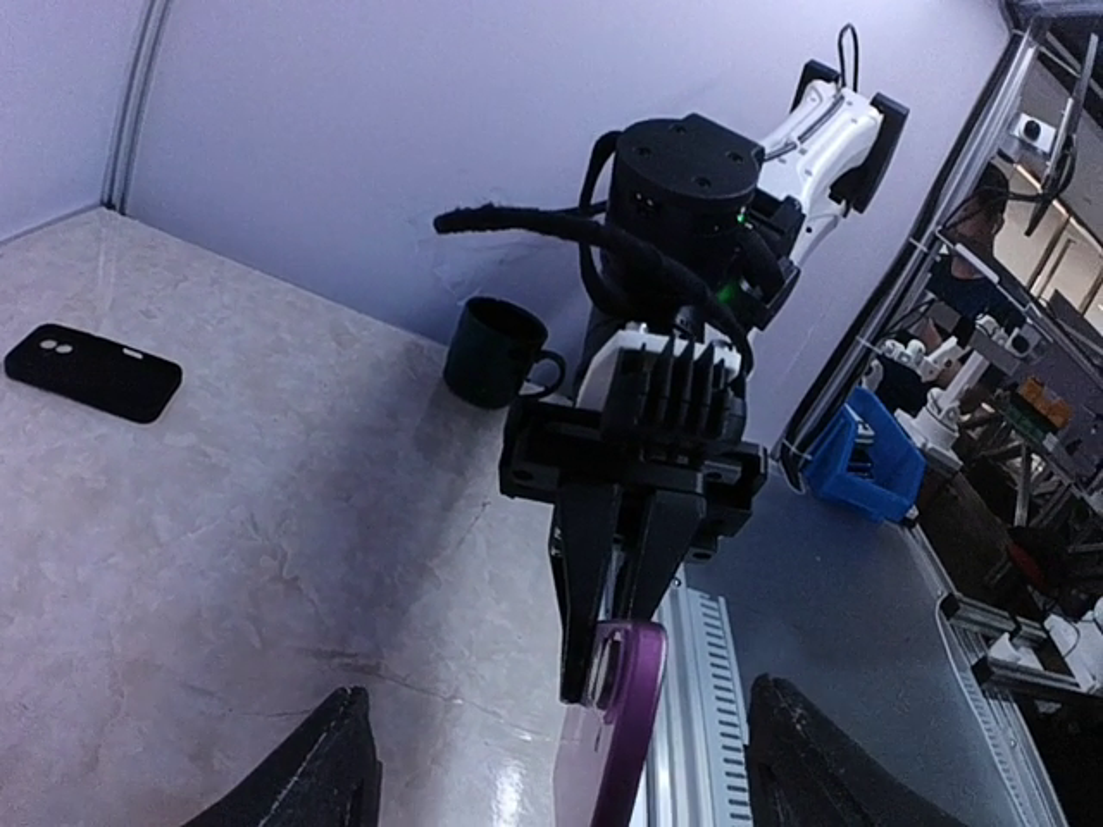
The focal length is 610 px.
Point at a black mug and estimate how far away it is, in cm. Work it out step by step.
Position in the image: (476, 379)
Endpoints: (488, 408), (526, 310)
Apparent size = sqrt((526 - 488)**2 + (408 - 310)**2) = 105 px
Actual size ~ 11.2 cm
Depth = focal length * actual size / apparent size = 610 * 11.2 / 105 = 65.1 cm
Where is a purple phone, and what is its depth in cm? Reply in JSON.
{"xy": [607, 731], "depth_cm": 11.6}
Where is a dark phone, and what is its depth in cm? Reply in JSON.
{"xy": [128, 383], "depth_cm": 40.0}
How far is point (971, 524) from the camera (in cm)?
311.9
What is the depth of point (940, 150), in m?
0.606
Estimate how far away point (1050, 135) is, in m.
0.519
